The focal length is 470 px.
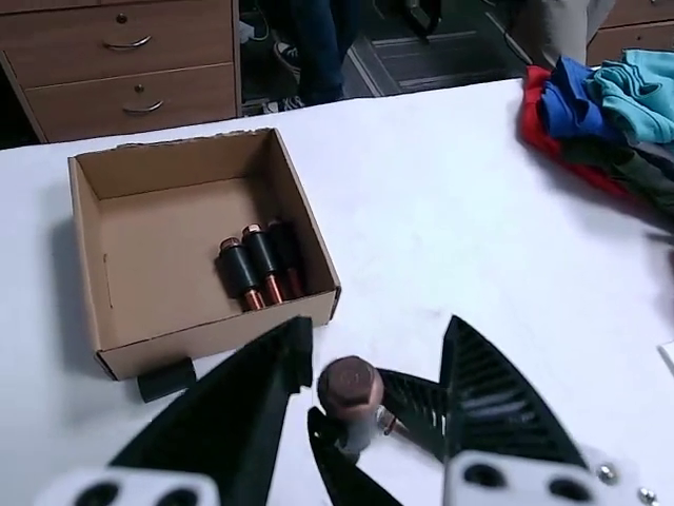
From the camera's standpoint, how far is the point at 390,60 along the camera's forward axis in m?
1.731

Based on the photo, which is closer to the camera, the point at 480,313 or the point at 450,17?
the point at 480,313

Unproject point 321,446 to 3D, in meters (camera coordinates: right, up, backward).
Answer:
(-0.005, -0.062, -0.153)

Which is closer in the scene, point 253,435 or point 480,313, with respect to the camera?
point 253,435

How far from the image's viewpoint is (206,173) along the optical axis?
39.4cm

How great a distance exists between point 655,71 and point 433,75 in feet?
4.313

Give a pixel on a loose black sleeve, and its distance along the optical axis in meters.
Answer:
(164, 381), 0.299 meters

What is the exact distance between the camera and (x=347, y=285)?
373mm

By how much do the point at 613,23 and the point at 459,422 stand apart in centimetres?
182.9

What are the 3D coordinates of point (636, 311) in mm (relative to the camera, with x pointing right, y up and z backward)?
(250, -49, -398)

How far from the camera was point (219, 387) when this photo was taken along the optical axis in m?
0.101

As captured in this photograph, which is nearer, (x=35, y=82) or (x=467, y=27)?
(x=35, y=82)

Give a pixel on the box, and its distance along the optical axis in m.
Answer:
(100, 263), 0.338 m

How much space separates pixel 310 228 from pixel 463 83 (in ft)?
5.175

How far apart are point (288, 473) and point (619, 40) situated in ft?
5.952

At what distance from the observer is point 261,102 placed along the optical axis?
153.2 cm

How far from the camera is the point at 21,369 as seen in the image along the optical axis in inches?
12.00

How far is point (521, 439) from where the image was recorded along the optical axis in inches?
3.27

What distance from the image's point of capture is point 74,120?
4.018 ft
